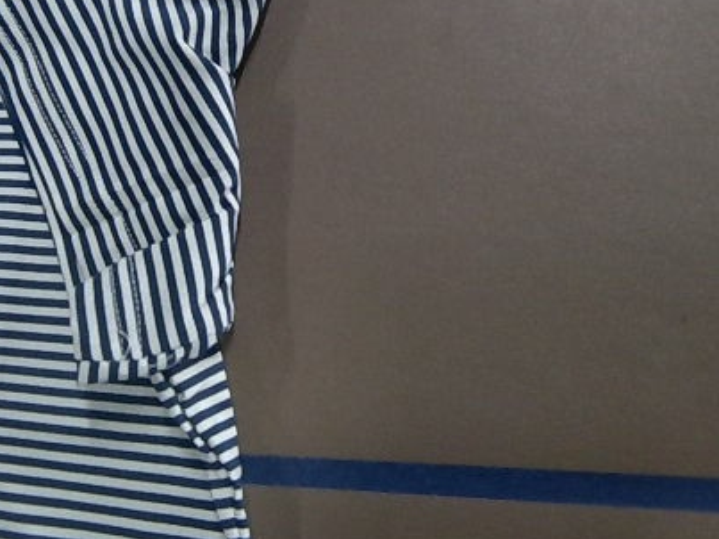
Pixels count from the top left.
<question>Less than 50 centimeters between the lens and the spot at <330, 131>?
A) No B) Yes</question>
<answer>B</answer>
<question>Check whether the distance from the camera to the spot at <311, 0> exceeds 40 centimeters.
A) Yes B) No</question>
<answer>B</answer>
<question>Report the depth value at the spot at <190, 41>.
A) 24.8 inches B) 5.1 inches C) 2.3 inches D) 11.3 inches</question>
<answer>D</answer>
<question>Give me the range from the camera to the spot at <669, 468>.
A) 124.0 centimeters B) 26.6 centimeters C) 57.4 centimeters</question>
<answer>B</answer>
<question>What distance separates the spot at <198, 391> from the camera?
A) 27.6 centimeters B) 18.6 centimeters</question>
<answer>A</answer>
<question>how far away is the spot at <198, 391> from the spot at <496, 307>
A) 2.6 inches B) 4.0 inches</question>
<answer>B</answer>
